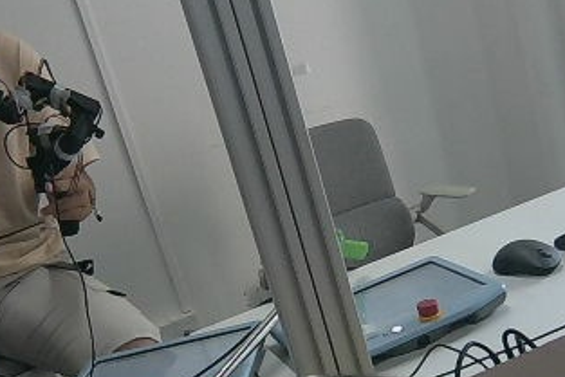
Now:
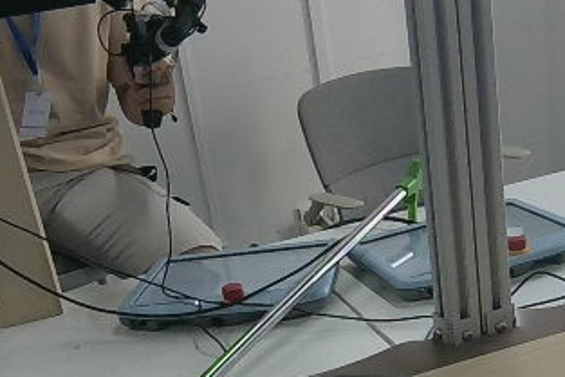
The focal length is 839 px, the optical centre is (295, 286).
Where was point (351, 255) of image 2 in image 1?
[273, 335]
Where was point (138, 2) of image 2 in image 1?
[36, 115]
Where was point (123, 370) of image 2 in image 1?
out of view
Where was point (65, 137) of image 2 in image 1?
out of view
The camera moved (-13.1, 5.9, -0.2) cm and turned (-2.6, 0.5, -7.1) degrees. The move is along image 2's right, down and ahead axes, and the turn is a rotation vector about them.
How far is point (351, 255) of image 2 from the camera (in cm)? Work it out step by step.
Same point in image 1: (273, 335)
Lens distortion: small
With the camera's turn undone = (273, 335) rotated by (2.6, -0.5, 7.1) degrees = (262, 293)
Parallax in x = 262 - 351 = -89 px
Pixels from centre = 262 - 295 = -33 px
Depth = (focal length * move right - pixels from centre * move ahead) / parallax = (839 * (-13.1) - (-33) * (-0.2)) / (-89) = (-10990.9 - 6.6) / (-89) = -10997.5 / (-89) = 123.6 cm
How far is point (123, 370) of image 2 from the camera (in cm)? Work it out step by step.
Same point in image 1: out of view, so can't triangulate
Estimated depth ≈ 104.5 cm
